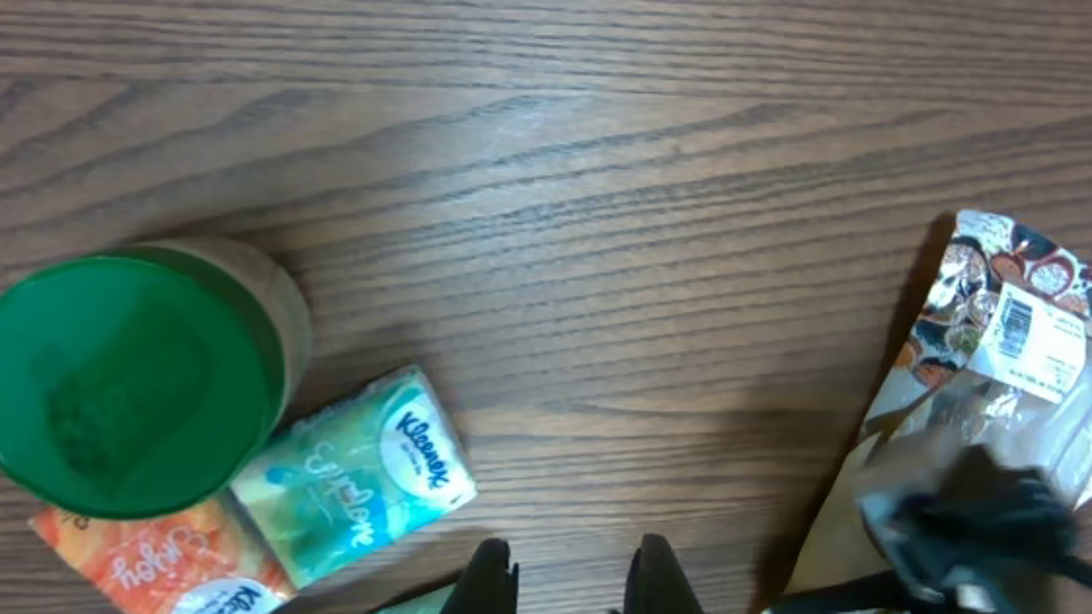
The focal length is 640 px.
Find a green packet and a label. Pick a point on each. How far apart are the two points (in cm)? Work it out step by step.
Green packet: pixel (359, 476), depth ≈ 22.0 cm
Label: pixel (1030, 351), depth ≈ 26.7 cm
Offset in the image plane ≈ 27.5 cm
Depth offset = 26.7 − 22.0 = 4.7 cm
Straight-line distance = √(offset in the image plane² + depth offset²) = √(27.5² + 4.7²) = 27.9 cm
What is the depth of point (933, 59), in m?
0.26
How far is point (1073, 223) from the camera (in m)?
0.29
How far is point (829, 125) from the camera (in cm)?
25.8
